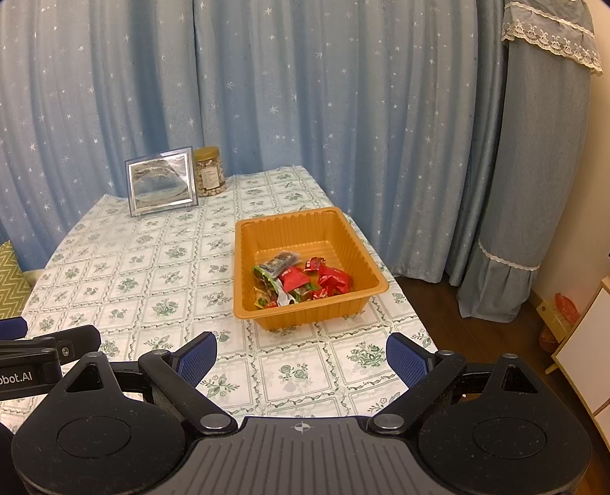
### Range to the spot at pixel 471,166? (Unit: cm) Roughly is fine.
120 cm

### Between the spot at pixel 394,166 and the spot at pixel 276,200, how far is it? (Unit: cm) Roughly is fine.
63 cm

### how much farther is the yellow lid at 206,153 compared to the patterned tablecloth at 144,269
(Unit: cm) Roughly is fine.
25 cm

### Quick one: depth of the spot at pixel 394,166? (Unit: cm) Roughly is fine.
118 cm

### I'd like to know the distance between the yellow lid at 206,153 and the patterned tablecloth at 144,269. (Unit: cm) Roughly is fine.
41 cm

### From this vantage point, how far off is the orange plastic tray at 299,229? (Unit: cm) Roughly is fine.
60 cm

